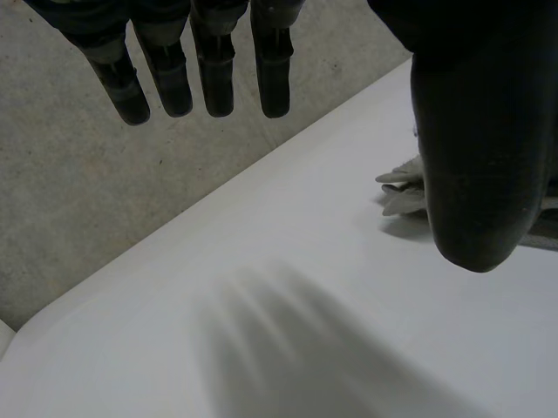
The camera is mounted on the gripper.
Operator: How much more remote from the camera is the surface at x=100, y=327 than the surface at x=277, y=284?
Robot: 10.0 centimeters.
Operator: Estimate depth: the surface at x=272, y=119.
Robot: 69.7 centimeters.
Operator: Estimate depth: the surface at x=18, y=281.
Robot: 56.3 centimeters.
Operator: Depth ordering question: the surface at x=347, y=150 in front of the surface at x=387, y=158 relative to the camera? True or false?
Robot: False.
Operator: Give me the range from the camera to the surface at x=220, y=271.
Robot: 37.5 centimeters.
Operator: How far off is the surface at x=100, y=327 from the surface at x=18, y=281?
Robot: 27.0 centimeters.
